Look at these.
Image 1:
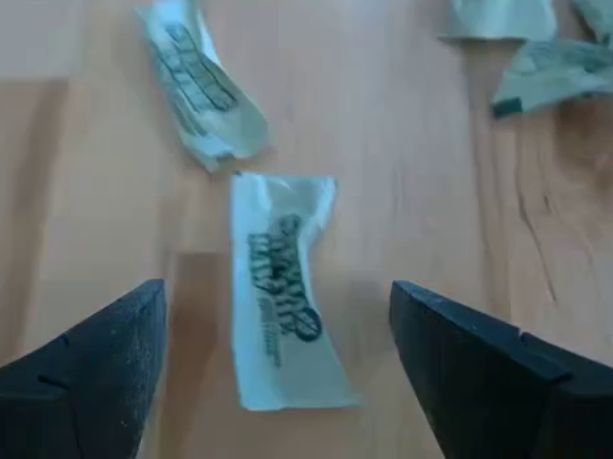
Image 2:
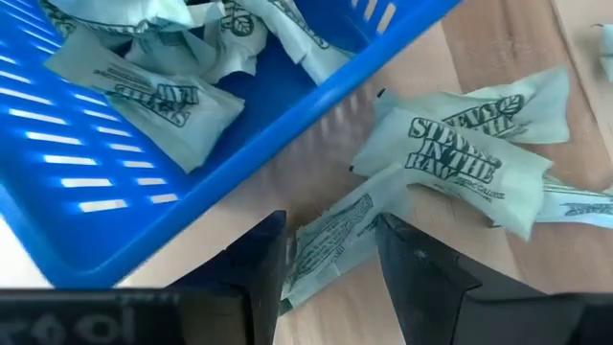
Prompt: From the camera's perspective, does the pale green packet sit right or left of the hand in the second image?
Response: Right

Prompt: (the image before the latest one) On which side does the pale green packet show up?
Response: Right

